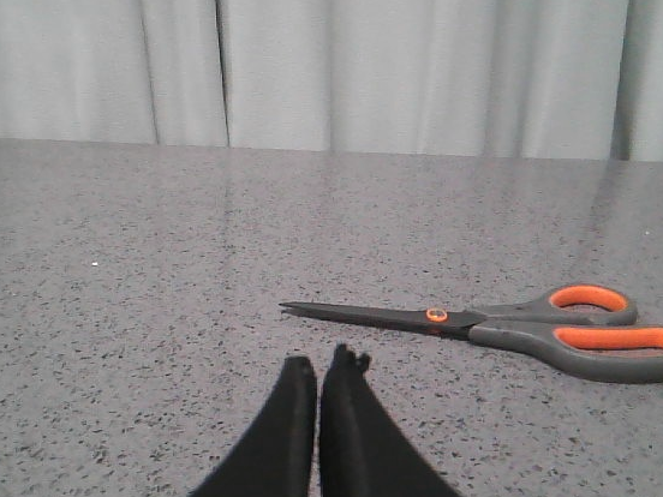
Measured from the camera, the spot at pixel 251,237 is 40.5 centimetres away.
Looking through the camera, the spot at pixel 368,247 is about 39.8 centimetres away.
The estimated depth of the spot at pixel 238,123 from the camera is 59.0 centimetres.
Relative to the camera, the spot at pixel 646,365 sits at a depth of 27.8 centimetres.
